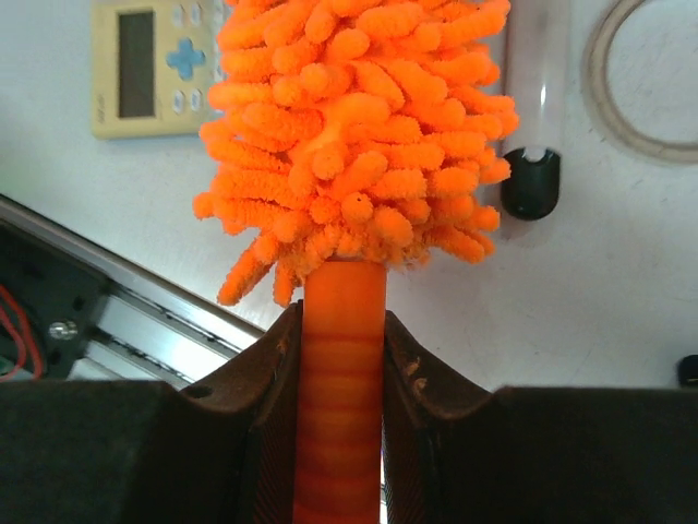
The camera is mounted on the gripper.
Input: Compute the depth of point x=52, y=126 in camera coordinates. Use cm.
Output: approx. 26.1 cm
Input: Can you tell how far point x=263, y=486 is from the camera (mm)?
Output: approx. 68 mm
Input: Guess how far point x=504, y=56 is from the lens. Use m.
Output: approx. 0.224 m
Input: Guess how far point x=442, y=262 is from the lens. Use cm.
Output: approx. 22.9 cm
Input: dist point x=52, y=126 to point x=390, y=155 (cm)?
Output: approx. 24.6 cm
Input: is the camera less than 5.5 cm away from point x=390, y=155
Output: no
